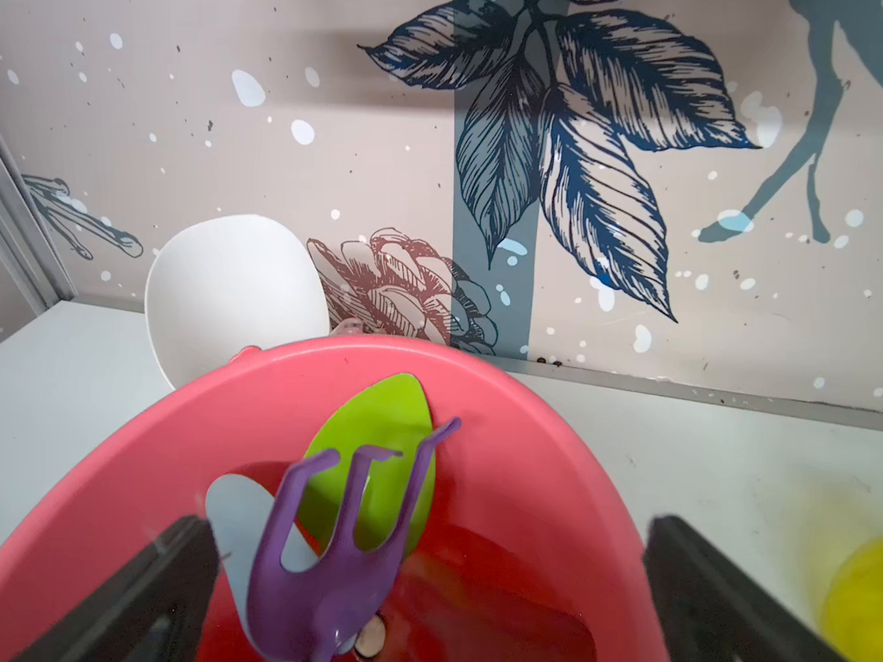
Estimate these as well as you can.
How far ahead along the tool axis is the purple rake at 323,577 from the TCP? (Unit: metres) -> About 0.05 m, forward only.
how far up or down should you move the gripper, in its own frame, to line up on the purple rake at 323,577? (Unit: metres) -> Go 0.09 m down.
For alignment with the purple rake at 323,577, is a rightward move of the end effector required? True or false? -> false
